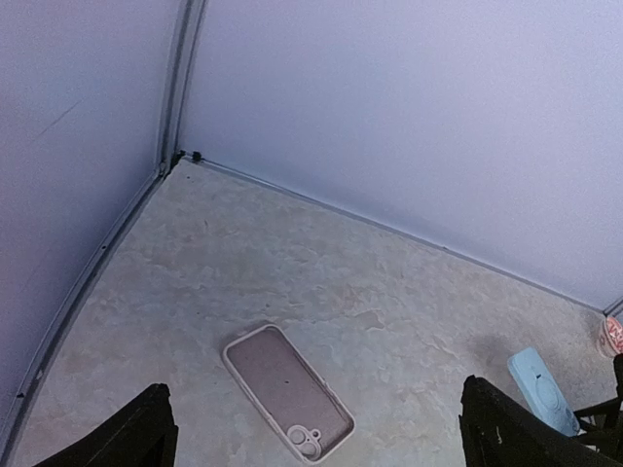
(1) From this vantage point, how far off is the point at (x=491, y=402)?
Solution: 7.6 centimetres
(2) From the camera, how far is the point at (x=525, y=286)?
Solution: 62.7 centimetres
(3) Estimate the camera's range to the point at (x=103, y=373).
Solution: 27.2 centimetres
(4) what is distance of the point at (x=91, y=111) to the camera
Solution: 27.9 centimetres
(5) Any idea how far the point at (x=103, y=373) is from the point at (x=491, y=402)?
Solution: 33.0 centimetres
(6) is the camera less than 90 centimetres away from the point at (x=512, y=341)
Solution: Yes
